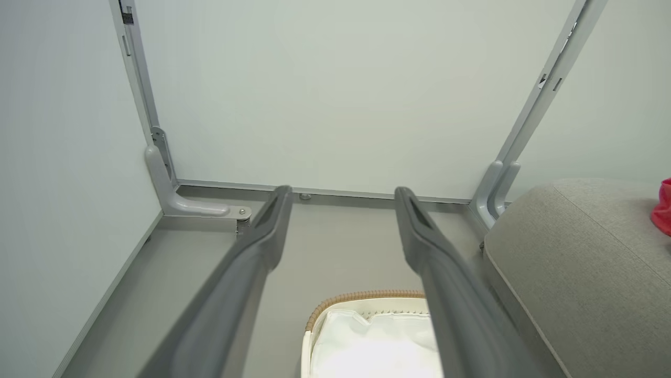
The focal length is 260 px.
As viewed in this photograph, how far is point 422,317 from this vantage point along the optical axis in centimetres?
48.1

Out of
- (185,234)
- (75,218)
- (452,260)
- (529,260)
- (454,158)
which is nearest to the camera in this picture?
(452,260)

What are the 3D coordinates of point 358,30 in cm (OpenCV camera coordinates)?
(5.1, -32.6, 55.0)

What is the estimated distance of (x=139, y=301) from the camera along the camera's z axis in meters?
0.52

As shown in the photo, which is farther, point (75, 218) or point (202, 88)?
point (202, 88)

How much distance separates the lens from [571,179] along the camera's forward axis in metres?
0.53

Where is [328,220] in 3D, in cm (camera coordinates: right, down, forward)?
(-2.1, 12.1, 78.7)

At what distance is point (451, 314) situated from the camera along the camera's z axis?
0.06m

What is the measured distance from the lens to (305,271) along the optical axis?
0.63 meters

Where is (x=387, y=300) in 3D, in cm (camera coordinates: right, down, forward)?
(9.4, 21.4, 45.6)

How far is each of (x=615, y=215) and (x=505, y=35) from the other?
44.0cm

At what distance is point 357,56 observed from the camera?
581mm

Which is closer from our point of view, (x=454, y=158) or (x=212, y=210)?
(x=212, y=210)

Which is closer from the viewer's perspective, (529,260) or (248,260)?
(248,260)

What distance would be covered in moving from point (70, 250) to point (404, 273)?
0.66m

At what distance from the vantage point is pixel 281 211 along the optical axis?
0.09 meters

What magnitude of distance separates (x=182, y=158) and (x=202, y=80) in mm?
228

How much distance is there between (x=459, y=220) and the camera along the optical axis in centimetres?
87.5

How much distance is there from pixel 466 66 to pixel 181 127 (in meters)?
0.72

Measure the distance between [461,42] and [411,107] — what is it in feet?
0.59

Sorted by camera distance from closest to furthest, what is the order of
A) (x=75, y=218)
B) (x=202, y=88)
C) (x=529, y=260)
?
1. (x=75, y=218)
2. (x=529, y=260)
3. (x=202, y=88)

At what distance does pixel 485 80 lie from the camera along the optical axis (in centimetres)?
63.6

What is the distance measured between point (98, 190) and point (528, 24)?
0.93 metres
